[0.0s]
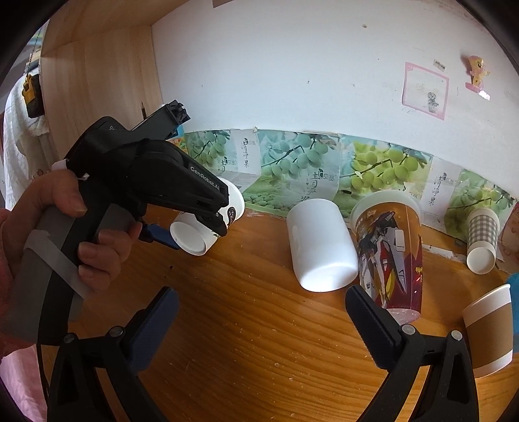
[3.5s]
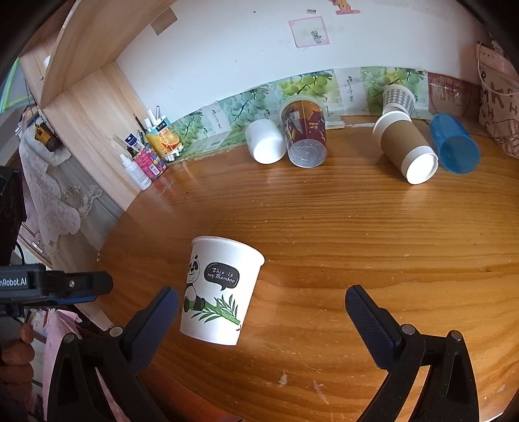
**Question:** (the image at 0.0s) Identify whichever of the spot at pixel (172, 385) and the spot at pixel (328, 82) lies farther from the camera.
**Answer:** the spot at pixel (328, 82)

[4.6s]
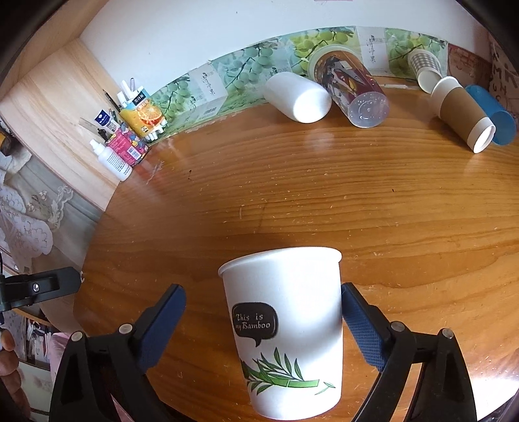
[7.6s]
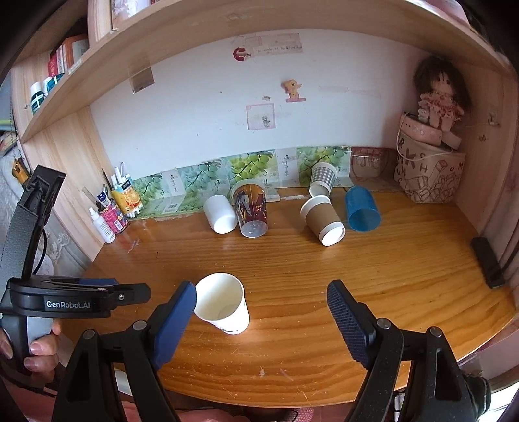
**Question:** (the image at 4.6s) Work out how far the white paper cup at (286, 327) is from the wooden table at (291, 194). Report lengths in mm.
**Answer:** roughly 135 millimetres

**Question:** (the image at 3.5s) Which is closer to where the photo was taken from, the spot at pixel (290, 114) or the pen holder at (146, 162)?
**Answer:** the spot at pixel (290, 114)

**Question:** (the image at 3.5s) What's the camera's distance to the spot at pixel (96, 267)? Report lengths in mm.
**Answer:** roughly 385 millimetres

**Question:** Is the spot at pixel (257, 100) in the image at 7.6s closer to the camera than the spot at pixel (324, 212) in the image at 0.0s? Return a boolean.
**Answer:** false

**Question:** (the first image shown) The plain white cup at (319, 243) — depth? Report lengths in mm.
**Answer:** roughly 176 millimetres

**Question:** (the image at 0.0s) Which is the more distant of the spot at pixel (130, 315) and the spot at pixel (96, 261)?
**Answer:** the spot at pixel (130, 315)

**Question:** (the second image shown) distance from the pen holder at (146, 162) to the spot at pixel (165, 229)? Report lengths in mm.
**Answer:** roughly 300 millimetres

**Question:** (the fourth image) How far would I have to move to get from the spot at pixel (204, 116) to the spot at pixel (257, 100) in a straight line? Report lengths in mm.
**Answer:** roughly 145 millimetres

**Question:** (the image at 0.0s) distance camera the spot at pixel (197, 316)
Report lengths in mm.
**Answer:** roughly 184 millimetres

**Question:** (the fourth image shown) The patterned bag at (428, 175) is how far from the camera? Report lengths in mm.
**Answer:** roughly 368 millimetres

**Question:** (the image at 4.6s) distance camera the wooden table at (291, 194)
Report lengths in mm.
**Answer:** roughly 188 millimetres

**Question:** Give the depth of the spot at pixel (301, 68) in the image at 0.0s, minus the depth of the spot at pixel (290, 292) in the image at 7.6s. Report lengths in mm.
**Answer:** -93 millimetres

